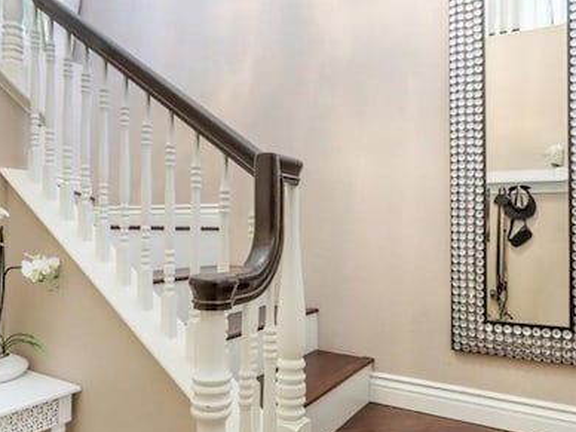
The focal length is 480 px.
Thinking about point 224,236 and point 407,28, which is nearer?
point 224,236

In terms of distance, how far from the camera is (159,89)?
1495 mm

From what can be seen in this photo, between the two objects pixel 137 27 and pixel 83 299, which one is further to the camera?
pixel 137 27

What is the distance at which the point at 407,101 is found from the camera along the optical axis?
7.22 ft

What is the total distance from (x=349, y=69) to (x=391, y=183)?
0.60 metres

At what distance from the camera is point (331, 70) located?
2.38 metres

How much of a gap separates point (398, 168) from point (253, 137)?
0.82m

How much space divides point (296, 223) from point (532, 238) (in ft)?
3.69

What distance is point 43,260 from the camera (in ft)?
5.41

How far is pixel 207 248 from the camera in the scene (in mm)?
2358

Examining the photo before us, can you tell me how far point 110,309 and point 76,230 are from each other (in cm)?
35

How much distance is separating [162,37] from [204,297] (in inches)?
98.9

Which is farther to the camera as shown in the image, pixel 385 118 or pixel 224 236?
pixel 385 118

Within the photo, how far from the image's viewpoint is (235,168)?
2.55 metres

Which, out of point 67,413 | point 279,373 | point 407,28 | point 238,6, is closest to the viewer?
point 279,373

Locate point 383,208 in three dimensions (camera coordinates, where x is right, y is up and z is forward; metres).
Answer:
(0.44, 0.03, 2.22)

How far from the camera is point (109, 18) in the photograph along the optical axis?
10.4 feet

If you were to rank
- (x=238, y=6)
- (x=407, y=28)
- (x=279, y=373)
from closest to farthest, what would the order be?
1. (x=279, y=373)
2. (x=407, y=28)
3. (x=238, y=6)

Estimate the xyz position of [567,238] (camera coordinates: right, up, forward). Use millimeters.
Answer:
(1067, -87, 1857)

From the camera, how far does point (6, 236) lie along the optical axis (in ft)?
6.17

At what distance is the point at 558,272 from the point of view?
1.87m

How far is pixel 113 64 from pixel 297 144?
3.49ft

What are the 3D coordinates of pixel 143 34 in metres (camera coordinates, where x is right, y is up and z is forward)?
(-0.92, 1.15, 3.05)
